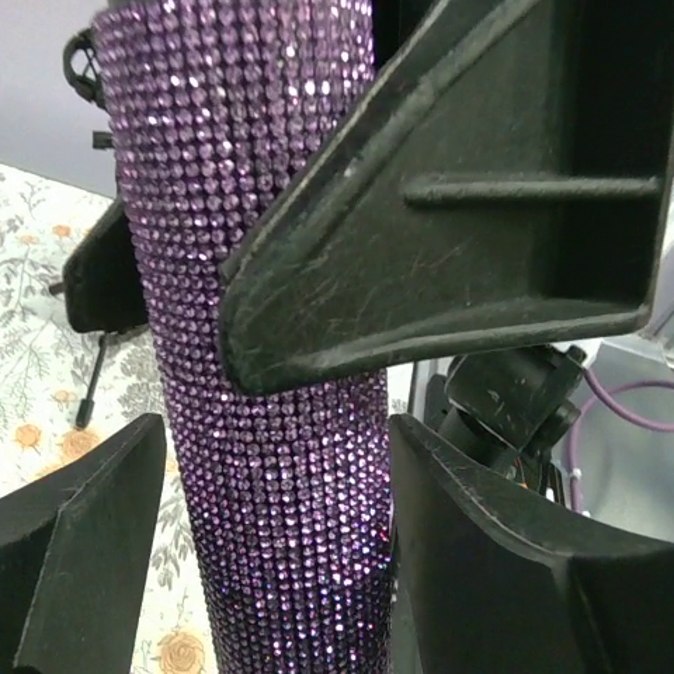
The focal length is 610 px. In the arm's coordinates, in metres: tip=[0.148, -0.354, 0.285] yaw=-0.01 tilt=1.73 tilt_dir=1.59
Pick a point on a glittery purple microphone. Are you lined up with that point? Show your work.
Glittery purple microphone: pixel (238, 76)
Spot straight below the gripper: below the image
Offset right in the image ≈ -0.021 m
Offset up in the image ≈ -0.019 m (as if seen from straight overhead; perspective puts the point's pixel above the landing spot)
Image right, in the arm's axes = (cos(yaw), sin(yaw)) = (cos(-0.01), sin(-0.01)) = (1.000, -0.010)
Image up, in the arm's axes = (-sin(yaw), cos(yaw)) = (0.010, 1.000)
Move = offset right × image right + offset up × image up = -0.021 × (1.000, -0.010) + (-0.019) × (0.010, 1.000) = (-0.021, -0.019) m
Goal = tip + move = (0.148, -0.354) + (-0.021, -0.019) = (0.127, -0.373) m
Distance to move = √((-0.021)² + (-0.019)²) = 0.028 m
Lined up (within 0.02 m)? 0.028 ≥ 0.02, so no
